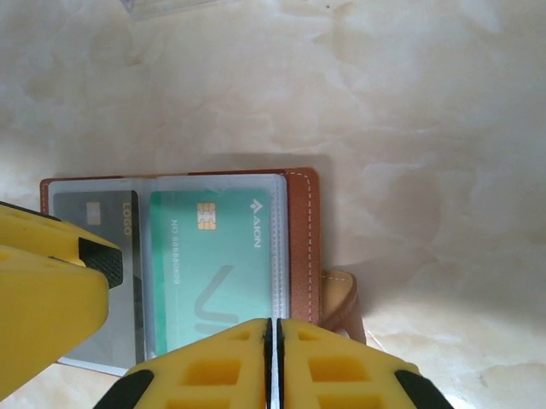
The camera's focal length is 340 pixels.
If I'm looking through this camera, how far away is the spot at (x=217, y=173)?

I'd estimate 14.5cm.

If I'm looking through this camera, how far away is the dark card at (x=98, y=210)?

I'd estimate 16.2cm.

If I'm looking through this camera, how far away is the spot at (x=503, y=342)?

I'd estimate 11.5cm.

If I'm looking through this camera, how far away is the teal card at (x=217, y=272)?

I'd estimate 13.9cm.

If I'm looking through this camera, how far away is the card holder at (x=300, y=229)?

I'd estimate 12.9cm.

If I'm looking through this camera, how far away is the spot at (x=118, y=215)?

I'd estimate 15.8cm.

